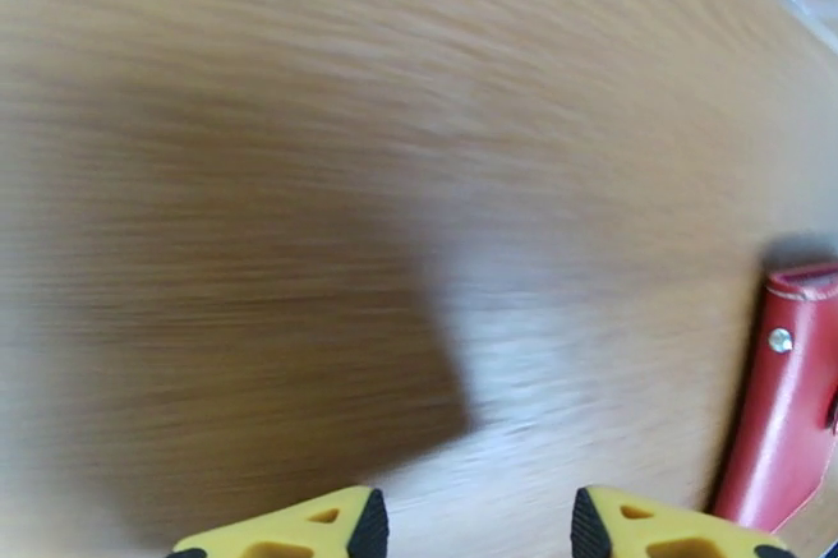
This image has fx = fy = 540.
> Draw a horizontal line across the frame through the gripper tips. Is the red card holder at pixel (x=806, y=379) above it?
yes
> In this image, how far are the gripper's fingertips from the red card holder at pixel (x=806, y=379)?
0.102 m
